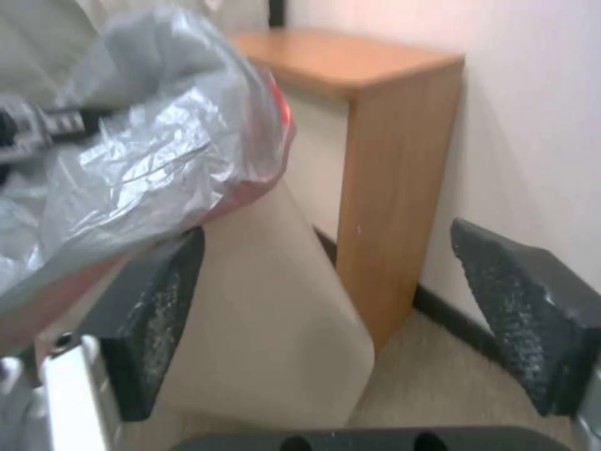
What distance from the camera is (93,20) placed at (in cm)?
44.9

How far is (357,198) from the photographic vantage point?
403mm

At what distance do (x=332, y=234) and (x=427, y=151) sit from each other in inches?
8.74

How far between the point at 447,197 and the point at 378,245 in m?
0.223

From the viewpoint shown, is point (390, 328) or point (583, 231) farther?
point (390, 328)

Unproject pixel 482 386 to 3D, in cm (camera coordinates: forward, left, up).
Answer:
(60.8, -36.6, -24.4)

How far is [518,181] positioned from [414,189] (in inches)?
7.12

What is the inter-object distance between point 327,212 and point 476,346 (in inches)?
18.63

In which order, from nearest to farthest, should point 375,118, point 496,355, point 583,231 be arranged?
point 375,118, point 583,231, point 496,355

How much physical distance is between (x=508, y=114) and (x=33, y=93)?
29.77 inches

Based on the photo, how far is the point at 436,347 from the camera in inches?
26.41

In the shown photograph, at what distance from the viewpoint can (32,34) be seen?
1.419 feet

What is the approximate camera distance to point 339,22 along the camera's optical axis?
0.697 m

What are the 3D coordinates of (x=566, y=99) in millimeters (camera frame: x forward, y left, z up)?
(453, -399, 142)

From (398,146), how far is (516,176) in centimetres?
24.8

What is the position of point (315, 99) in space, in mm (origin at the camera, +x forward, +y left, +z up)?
(386, -18, 120)

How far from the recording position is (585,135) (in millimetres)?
449

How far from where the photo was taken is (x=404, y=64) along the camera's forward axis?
1.413 feet

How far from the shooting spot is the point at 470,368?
2.087 ft

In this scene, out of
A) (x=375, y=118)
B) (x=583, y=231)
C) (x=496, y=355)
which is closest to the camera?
(x=375, y=118)

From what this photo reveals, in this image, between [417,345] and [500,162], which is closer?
[500,162]

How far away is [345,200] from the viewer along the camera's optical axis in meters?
0.394

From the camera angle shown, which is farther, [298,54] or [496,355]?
[496,355]
